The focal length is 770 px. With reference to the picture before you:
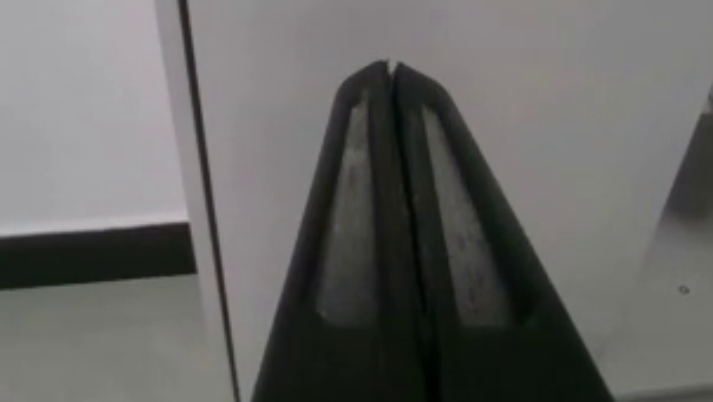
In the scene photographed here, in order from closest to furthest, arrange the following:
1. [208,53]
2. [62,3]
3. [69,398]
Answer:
[208,53]
[62,3]
[69,398]

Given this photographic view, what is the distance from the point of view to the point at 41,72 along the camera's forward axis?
575 millimetres

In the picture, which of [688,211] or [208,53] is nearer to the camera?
[208,53]

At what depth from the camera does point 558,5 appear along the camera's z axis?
29.7 cm

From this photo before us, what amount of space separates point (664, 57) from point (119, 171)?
47.2cm

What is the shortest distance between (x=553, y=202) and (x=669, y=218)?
0.997ft

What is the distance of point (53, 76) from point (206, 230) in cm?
31.5

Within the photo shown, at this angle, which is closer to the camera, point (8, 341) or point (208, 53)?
point (208, 53)

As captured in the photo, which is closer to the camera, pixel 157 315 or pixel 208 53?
pixel 208 53

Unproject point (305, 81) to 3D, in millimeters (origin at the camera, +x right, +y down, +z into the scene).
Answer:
(-21, -47, 298)

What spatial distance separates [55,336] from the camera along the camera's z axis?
2.277 ft

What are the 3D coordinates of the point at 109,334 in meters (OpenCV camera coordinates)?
(-0.223, 0.118, 0.698)

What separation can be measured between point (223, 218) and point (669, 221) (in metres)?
0.427

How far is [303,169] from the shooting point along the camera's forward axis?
0.329 metres

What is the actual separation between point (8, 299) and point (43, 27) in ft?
0.959

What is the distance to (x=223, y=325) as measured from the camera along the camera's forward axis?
38.8 cm

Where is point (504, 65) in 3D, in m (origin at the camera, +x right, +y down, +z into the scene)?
(0.059, -0.056, 0.312)

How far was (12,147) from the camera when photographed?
62.2 centimetres

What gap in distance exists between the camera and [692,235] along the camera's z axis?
2.060ft

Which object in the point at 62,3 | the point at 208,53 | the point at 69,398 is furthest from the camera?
the point at 69,398

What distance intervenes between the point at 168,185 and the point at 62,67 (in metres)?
0.143

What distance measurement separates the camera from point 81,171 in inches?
25.60

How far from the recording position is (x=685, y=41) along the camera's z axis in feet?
1.057
